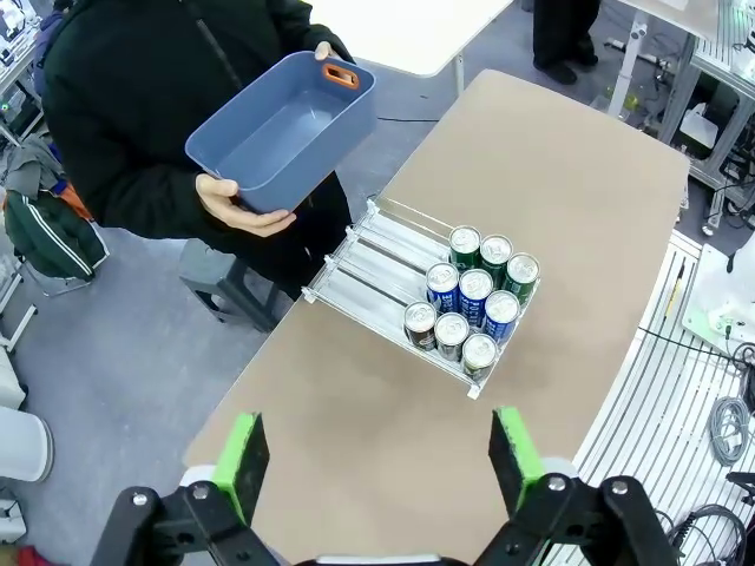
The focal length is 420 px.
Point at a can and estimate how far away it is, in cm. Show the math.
Pixel: (452, 327)
Opposite edges: (435, 337), (466, 337)
Apparent size = 466 - 435 = 31 px
Physical size ≈ 4.6 cm
Depth = focal length * physical size / apparent size = 420 * 4.6 / 31 = 62.3 cm
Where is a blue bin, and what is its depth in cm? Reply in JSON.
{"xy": [284, 132], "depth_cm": 68.0}
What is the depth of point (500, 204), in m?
0.837
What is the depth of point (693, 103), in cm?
162.1
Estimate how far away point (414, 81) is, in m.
2.304
